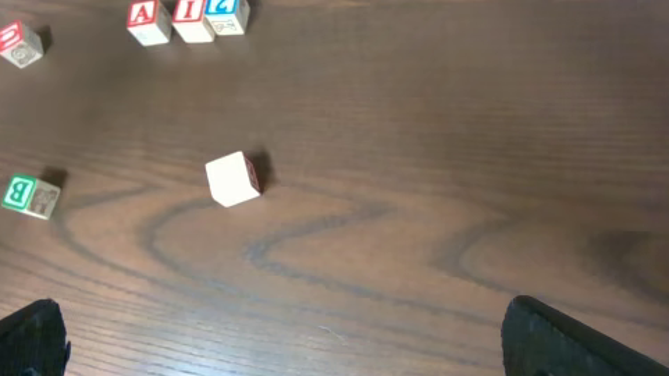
> The red-faced block at [18, 42] — how wide is it in reality? Tell me briefly.
Looks like 41 mm.
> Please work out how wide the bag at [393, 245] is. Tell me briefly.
No bag in view, so I can't say.
